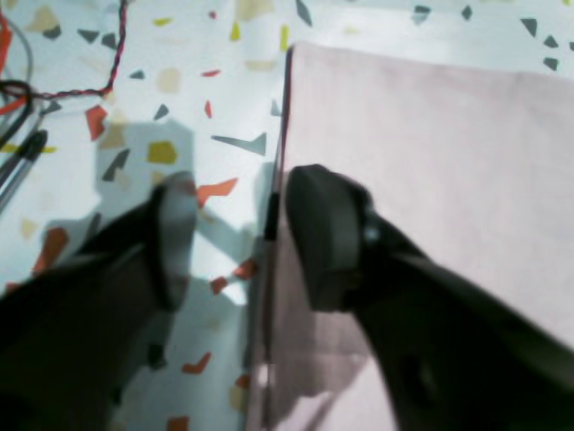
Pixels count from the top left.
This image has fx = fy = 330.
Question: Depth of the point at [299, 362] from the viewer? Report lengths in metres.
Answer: 0.123

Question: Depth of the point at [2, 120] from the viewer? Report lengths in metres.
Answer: 0.128

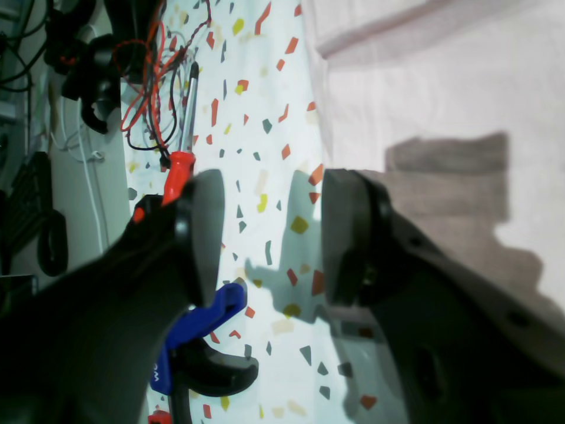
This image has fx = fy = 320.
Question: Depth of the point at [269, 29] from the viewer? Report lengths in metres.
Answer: 0.205

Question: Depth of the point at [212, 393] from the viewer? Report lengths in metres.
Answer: 0.209

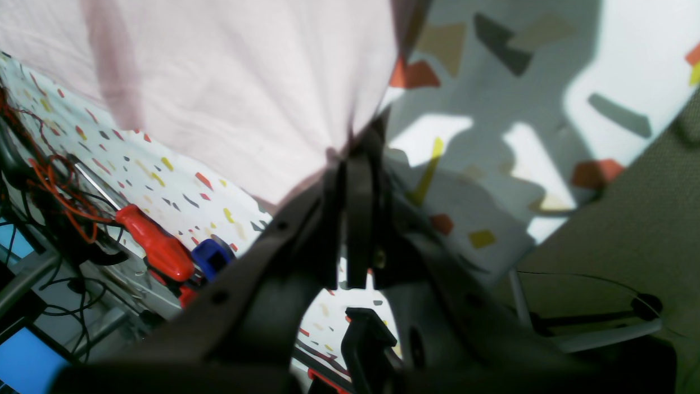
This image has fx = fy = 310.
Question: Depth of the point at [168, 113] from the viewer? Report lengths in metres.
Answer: 0.181

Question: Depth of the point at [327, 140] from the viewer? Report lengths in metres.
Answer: 0.134

